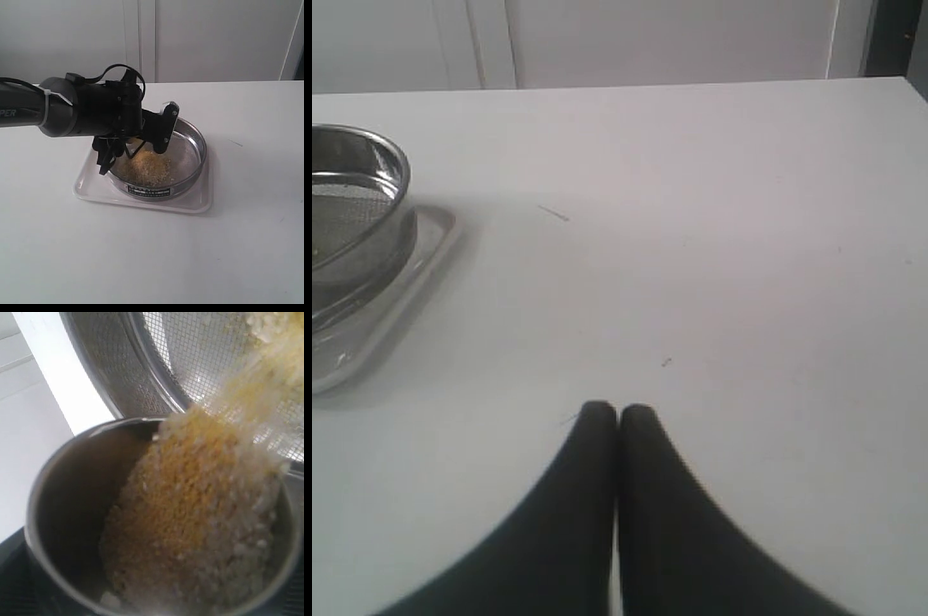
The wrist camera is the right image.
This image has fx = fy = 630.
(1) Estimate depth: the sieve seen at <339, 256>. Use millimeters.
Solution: 353
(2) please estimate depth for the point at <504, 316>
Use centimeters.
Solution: 38.6
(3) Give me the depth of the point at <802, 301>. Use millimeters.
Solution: 380
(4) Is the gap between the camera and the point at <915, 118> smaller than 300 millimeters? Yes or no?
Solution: no
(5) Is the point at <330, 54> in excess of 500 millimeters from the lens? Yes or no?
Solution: yes
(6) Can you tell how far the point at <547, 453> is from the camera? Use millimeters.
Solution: 305
